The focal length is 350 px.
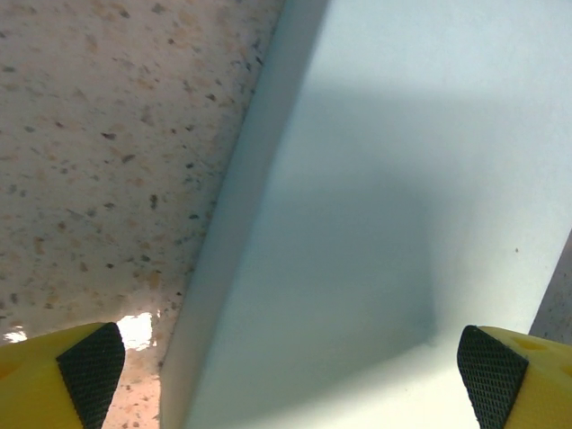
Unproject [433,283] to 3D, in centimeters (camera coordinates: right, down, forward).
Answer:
(4.4, 2.1, 10.4)

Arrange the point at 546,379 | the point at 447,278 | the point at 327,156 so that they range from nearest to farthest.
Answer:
the point at 546,379 < the point at 327,156 < the point at 447,278

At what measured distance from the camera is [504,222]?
0.11 metres

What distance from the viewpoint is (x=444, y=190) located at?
0.321 feet

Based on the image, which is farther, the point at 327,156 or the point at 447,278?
the point at 447,278

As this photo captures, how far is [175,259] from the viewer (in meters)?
0.11

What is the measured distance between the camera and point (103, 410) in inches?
3.38

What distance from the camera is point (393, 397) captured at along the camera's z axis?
0.345 ft

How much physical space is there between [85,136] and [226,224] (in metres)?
0.04

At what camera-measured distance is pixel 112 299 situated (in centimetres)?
10.6

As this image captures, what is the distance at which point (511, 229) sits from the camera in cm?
11.0

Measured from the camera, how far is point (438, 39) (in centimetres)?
8.9

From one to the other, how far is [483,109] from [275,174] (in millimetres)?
63

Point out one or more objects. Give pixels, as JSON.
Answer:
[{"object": "box", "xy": [376, 197]}]

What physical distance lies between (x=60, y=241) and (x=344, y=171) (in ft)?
0.27

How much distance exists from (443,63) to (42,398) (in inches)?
4.60

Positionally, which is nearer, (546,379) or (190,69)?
(546,379)

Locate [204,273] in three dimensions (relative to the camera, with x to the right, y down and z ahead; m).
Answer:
(-0.024, 0.017, 0.102)
